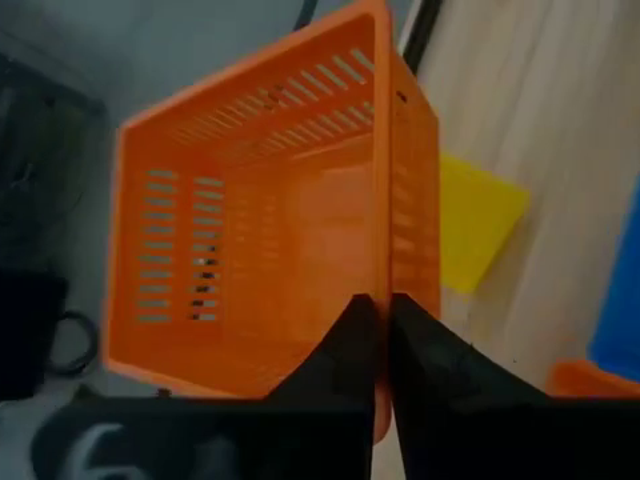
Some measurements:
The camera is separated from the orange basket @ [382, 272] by 0.10 metres.
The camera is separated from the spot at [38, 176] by 2.59 metres.
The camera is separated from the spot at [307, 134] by 0.19 metres.
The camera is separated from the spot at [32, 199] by 2.49 metres.
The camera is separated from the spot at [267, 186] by 0.22 metres.
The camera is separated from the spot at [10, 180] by 2.39 metres.
